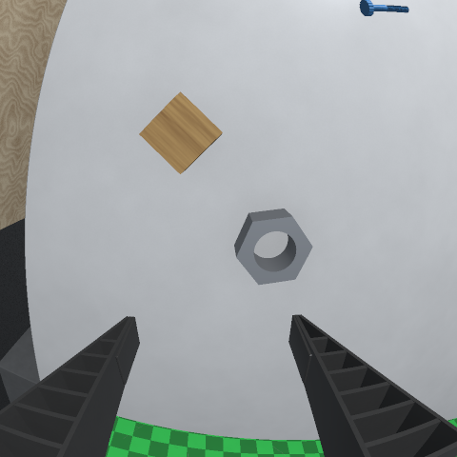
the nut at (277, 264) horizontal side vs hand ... right
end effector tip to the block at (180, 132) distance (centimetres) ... 9.4
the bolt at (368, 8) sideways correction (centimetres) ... right 9.6
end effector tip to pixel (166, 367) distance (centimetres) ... 11.5
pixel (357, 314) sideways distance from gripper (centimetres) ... right 11.0
